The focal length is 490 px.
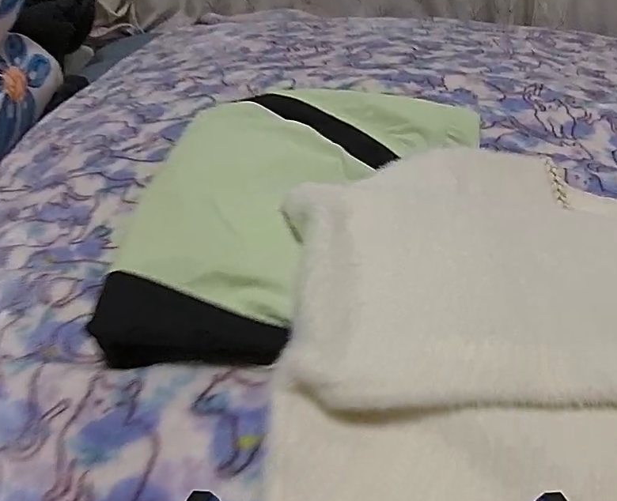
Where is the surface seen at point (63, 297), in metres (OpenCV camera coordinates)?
(-0.208, 0.028, 0.378)

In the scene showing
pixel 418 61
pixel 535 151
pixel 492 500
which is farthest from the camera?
pixel 418 61

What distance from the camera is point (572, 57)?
2.682ft

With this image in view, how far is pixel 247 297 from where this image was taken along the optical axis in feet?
1.000

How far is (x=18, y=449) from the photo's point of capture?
256mm

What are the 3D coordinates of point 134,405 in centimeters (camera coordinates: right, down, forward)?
(-11.1, 9.0, 27.9)

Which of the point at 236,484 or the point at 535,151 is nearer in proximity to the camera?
the point at 236,484

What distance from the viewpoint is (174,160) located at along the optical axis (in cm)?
42.7

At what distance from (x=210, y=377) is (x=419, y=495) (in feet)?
0.494

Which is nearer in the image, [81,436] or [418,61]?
[81,436]

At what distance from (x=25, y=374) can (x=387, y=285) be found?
0.871 ft

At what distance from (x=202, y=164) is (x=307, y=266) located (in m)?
0.178

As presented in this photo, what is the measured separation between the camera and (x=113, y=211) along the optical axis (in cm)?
48.3

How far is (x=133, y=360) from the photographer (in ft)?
0.992

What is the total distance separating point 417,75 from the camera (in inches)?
26.36

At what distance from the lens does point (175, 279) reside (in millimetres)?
312

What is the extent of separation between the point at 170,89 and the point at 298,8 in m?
0.718

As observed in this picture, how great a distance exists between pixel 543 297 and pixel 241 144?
0.951ft

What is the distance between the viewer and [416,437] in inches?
8.93

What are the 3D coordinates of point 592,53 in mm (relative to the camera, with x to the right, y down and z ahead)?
(565, -461, 854)

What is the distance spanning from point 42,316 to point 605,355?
0.417 m

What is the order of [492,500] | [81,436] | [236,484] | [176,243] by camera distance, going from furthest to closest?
1. [176,243]
2. [81,436]
3. [236,484]
4. [492,500]
